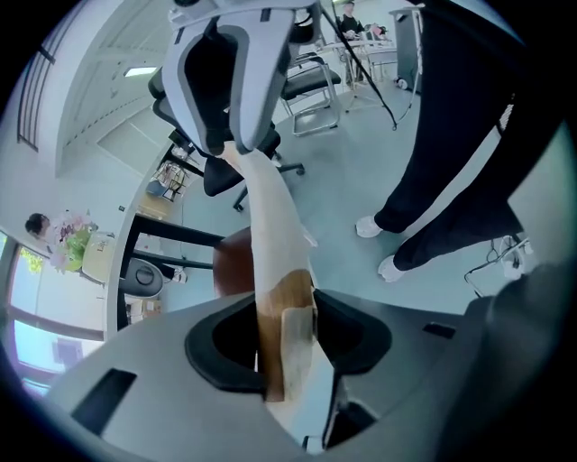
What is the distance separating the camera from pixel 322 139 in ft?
3.359

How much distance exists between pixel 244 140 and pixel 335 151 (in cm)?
107.8

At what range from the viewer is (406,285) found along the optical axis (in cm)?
49.1

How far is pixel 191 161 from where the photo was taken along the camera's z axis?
8.978 ft

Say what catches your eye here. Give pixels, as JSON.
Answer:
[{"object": "rail", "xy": [270, 208]}]

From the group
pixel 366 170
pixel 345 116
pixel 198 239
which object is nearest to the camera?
pixel 198 239

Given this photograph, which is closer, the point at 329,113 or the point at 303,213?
the point at 303,213

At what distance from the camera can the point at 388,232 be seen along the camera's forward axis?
1.990ft

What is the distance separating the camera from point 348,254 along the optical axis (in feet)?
2.179

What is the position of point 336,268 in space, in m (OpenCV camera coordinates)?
(0.261, 0.213, 0.669)

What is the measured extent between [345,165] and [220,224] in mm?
1154

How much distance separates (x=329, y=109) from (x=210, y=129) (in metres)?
1.663

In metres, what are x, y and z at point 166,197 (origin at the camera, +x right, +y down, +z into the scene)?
(-2.783, -0.707, 2.518)

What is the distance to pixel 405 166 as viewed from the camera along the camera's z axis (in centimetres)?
66.3

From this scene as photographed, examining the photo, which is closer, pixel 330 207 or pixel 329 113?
pixel 330 207

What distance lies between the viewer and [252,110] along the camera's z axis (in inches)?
2.47

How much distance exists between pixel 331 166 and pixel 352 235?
1.722 feet

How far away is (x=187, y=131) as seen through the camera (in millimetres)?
74
